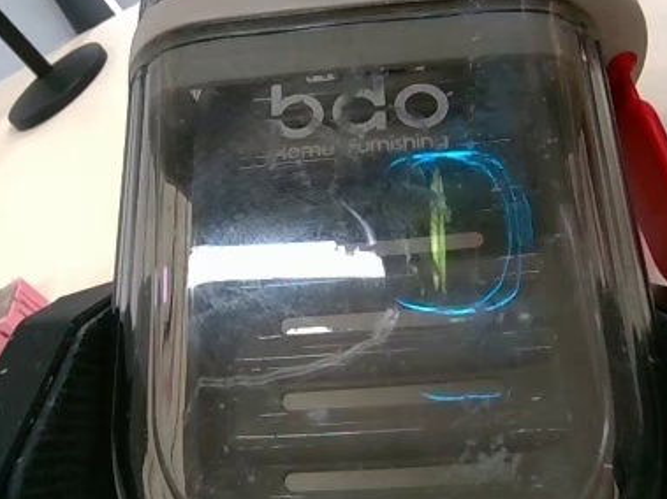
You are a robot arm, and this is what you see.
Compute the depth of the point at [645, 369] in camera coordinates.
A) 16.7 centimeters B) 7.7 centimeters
B
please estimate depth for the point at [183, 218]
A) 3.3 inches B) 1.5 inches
A
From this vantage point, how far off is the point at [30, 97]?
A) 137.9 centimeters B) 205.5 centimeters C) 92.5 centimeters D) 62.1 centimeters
D
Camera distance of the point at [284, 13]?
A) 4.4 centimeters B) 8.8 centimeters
B
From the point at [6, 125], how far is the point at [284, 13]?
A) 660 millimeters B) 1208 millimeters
A
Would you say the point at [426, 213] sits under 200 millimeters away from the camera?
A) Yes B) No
A
